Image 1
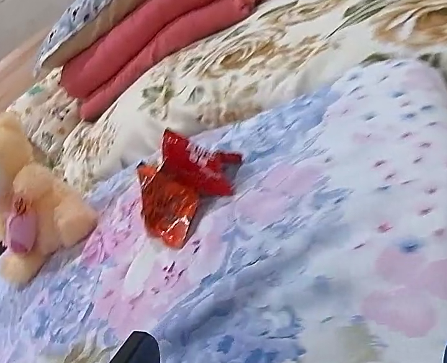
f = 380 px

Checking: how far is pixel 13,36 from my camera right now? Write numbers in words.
one thousand three hundred eighty-seven millimetres
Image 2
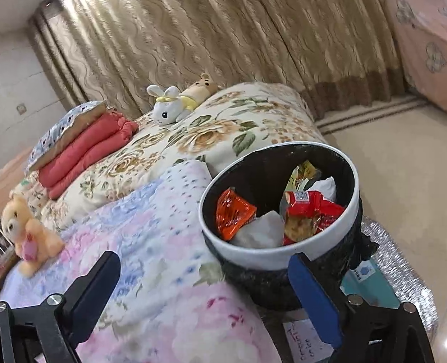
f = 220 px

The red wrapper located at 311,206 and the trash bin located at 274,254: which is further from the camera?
the red wrapper
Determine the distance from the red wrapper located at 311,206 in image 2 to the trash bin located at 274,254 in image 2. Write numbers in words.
seventy-six millimetres
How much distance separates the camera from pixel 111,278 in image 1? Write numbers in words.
three hundred sixty millimetres
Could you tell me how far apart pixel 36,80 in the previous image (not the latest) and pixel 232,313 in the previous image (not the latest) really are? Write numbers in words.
one thousand four hundred nine millimetres
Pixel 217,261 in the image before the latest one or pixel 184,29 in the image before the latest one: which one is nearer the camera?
pixel 217,261 in the image before the latest one
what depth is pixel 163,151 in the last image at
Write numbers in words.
six hundred fifty-five millimetres
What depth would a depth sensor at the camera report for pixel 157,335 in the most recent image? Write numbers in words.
one hundred eighty-five millimetres
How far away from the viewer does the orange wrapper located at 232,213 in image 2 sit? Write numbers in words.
two hundred sixty-nine millimetres
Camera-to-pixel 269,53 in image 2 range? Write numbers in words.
one thousand three hundred thirty-five millimetres
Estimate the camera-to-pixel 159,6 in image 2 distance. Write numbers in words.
one thousand two hundred three millimetres
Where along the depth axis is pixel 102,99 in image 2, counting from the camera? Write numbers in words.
one thousand five hundred seventy-one millimetres
